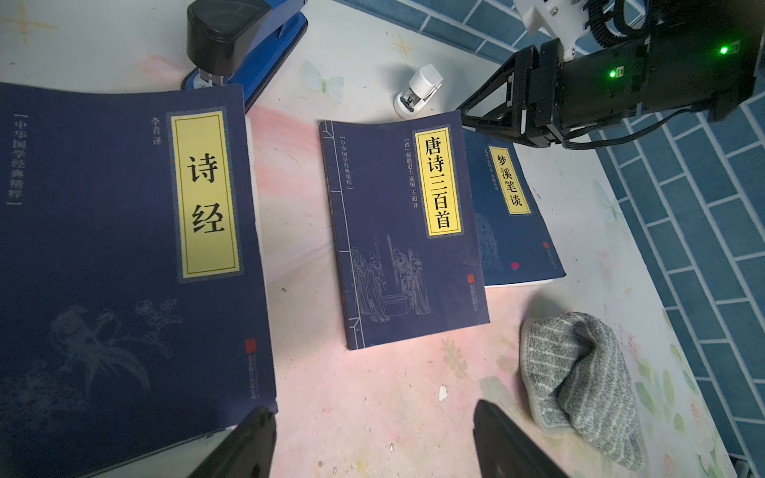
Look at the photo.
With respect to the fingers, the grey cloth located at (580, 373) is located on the right.
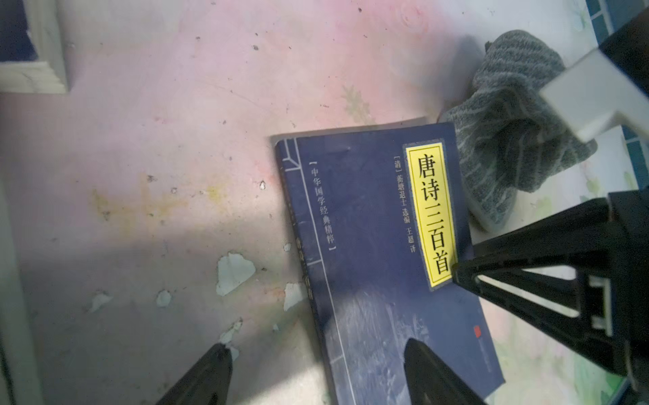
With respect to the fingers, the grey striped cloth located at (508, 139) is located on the right.
